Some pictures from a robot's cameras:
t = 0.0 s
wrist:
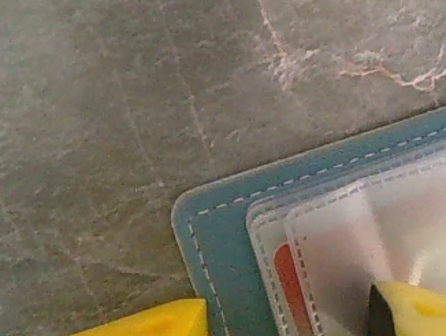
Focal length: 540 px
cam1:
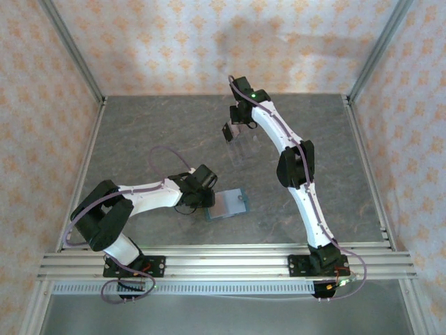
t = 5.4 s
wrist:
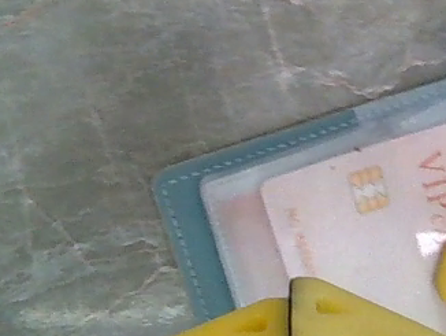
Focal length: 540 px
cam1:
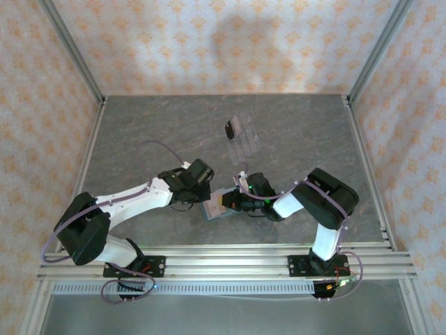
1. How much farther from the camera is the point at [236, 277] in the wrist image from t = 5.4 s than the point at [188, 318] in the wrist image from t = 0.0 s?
0.07 metres
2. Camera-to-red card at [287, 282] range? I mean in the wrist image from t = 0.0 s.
0.10 metres
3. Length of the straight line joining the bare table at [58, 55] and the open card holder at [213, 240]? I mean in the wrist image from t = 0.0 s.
0.04 metres
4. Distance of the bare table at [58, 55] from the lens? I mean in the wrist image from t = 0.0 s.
0.08 metres
